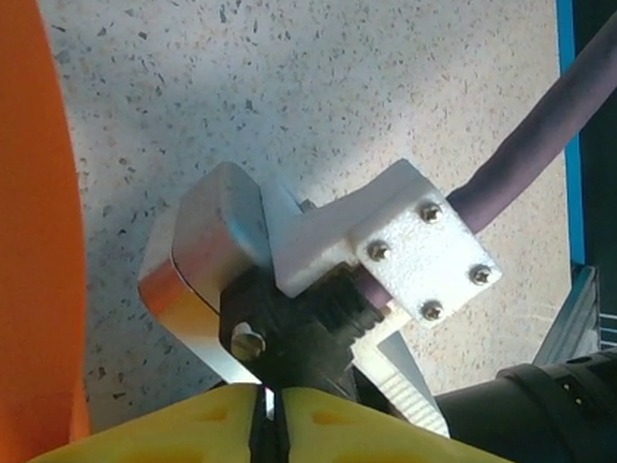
The distance between the camera and the white bracket at column 409, row 245 comes out to 8.5cm.
The range from the camera to the spot at column 84, row 320 is 15.4cm.
Along the camera's viewing axis, the spot at column 182, row 157 is 17.8cm out.
The spot at column 186, row 352 sits 18.7cm from the camera.
